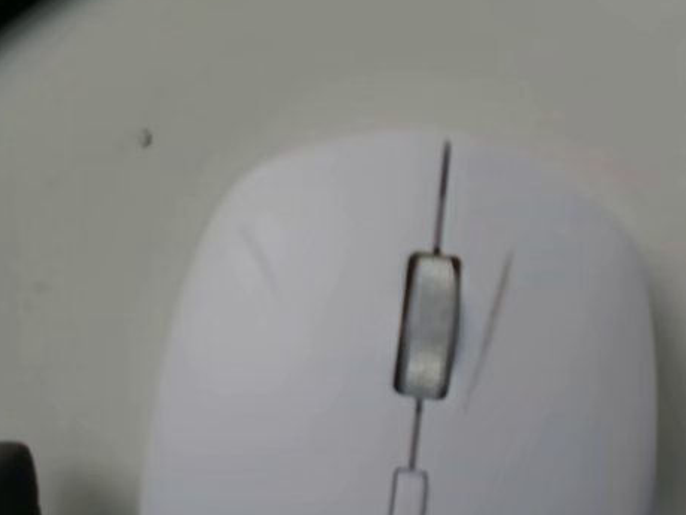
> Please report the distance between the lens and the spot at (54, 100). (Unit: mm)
Estimated at 147 mm.
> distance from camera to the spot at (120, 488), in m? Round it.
About 0.16 m from the camera.
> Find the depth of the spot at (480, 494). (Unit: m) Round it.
Depth: 0.12 m.
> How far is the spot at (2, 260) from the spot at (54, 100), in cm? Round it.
About 3 cm, straight-line.
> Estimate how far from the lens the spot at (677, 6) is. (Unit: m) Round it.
Approximately 0.14 m.
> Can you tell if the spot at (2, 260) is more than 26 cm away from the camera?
nope
